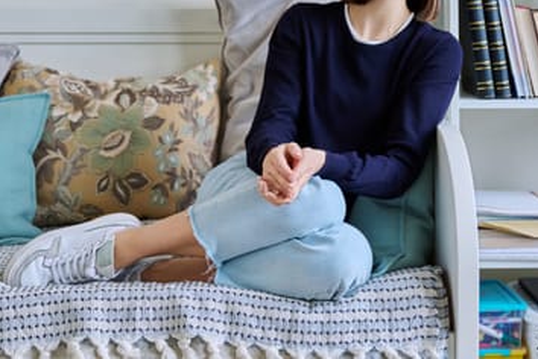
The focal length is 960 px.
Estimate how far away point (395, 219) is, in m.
1.619
